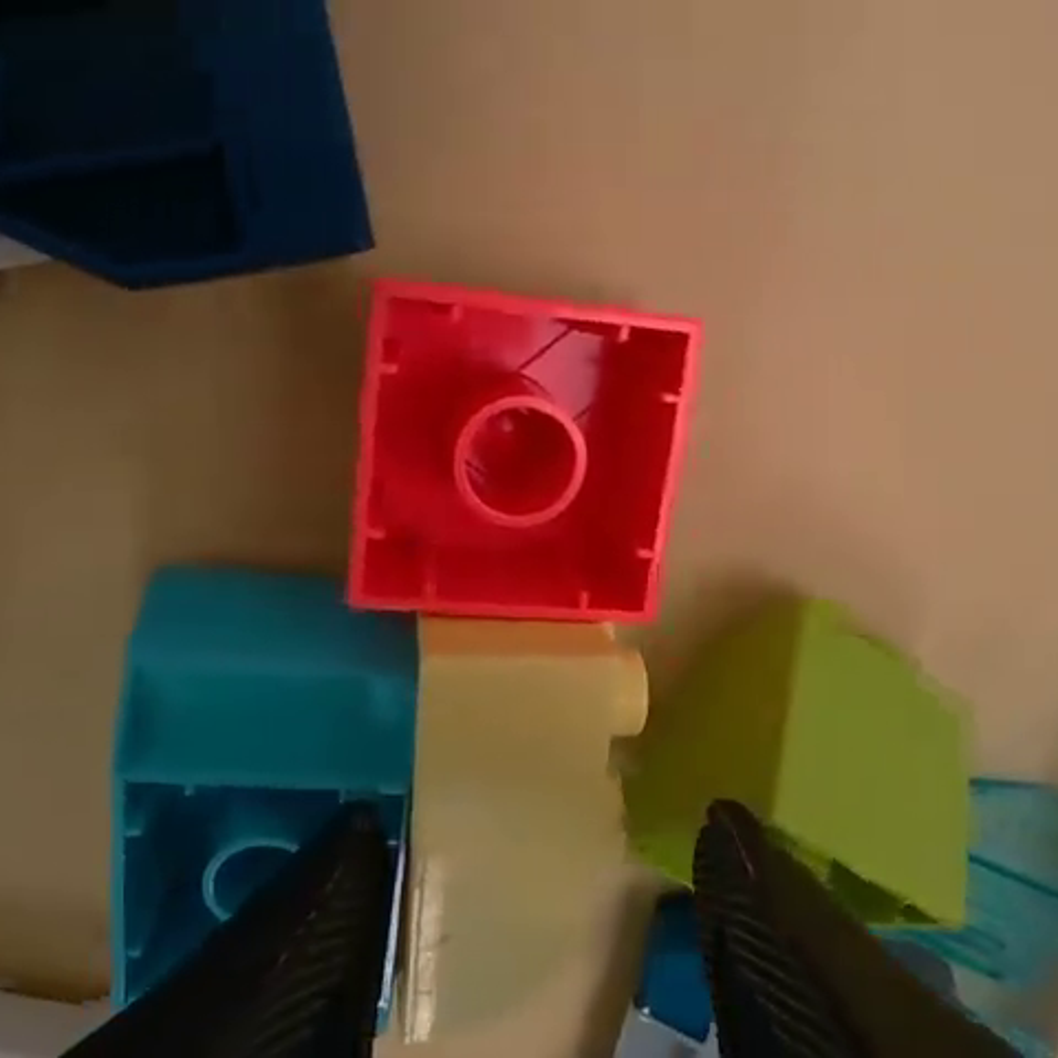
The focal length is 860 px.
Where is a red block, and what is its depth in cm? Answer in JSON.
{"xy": [523, 419], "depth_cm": 9.3}
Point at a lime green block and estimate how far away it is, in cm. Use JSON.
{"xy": [796, 717], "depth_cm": 10.0}
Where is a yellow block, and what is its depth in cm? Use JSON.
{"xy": [523, 699], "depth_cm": 8.8}
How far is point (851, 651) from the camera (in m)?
0.110
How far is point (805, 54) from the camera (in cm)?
9.7
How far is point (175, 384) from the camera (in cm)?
9.9
